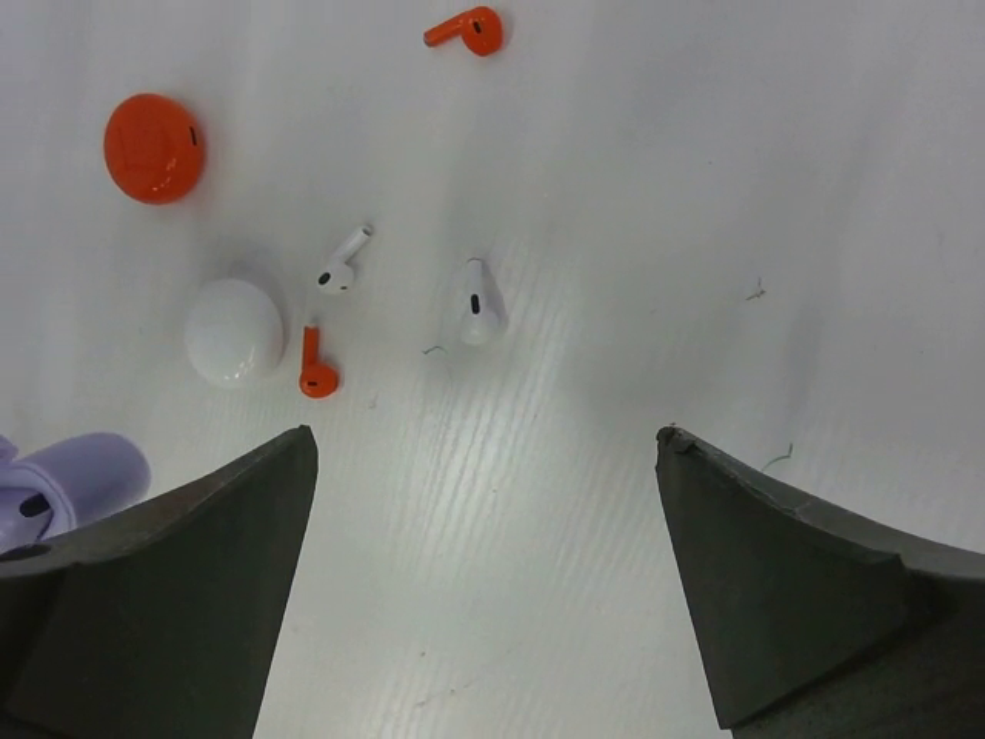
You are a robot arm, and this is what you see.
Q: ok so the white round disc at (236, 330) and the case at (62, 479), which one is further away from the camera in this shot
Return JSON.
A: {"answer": "white round disc"}
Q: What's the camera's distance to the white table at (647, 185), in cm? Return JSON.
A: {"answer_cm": 21.4}
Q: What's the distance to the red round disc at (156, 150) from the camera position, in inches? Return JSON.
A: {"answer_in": 10.5}
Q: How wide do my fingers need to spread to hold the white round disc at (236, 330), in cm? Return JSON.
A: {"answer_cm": 4.5}
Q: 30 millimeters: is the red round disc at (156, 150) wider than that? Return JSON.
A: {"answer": true}
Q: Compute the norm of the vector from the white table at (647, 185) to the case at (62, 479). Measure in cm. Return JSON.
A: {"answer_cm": 19.2}
